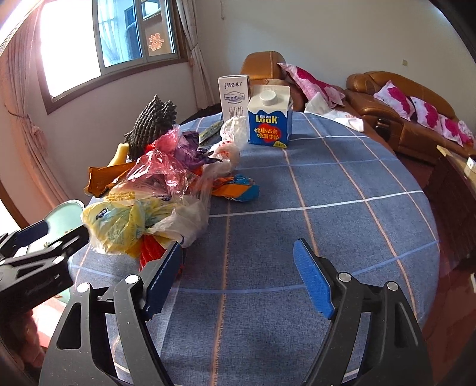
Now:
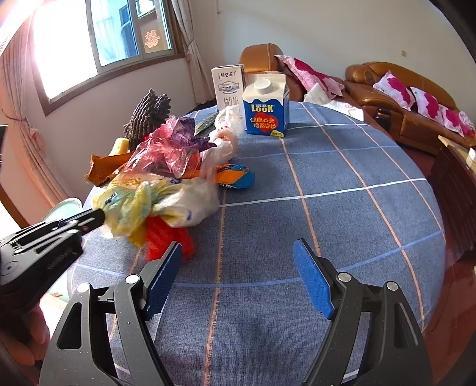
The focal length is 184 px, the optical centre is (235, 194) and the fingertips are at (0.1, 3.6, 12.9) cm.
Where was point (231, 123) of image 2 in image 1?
[236, 133]
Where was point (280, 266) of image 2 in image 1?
[283, 273]
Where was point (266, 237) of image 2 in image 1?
[270, 246]
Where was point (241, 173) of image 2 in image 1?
[245, 187]
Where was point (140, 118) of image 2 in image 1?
[146, 124]
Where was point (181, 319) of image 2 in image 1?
[189, 323]
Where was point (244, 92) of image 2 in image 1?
[249, 103]
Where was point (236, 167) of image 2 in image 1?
[240, 181]
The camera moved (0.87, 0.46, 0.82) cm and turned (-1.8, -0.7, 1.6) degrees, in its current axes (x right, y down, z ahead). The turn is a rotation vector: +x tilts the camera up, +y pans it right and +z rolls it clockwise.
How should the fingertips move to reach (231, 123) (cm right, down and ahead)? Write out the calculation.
Same point in image 1: (236, 133)
Lens distortion: small
With the camera's turn undone = (236, 133) rotated by (1.8, 0.7, -1.6) degrees = (236, 126)
Disparity in x = 236 − 231 = 5 px, too small to triangulate
Depth by eye ≈ 26.5 cm
Right of the camera ≈ -0.6 cm
Down from the camera ≈ -10.9 cm
From the fingertips = (right, down, depth) − fingertips = (-0.6, -10.9, 26.5) − (0.1, 3.6, 12.9) = (-0.7, -14.5, 13.6) cm
Would closing now pinch that exact spot? no
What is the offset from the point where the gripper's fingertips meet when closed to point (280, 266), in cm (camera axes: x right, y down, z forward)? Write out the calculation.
Same point in image 1: (283, 273)
Lens distortion: small
With the camera's turn undone = (283, 273) rotated by (1.8, 0.7, -1.6) degrees = (287, 265)
Disparity in x = 287 − 280 = 7 px, too small to triangulate
Depth by eye ≈ 14.5 cm
Right of the camera ≈ 3.8 cm
Down from the camera ≈ 6.1 cm
From the fingertips = (right, down, depth) − fingertips = (3.8, 6.1, 14.5) − (0.1, 3.6, 12.9) = (3.7, 2.5, 1.6) cm
Would closing now pinch that exact spot? no
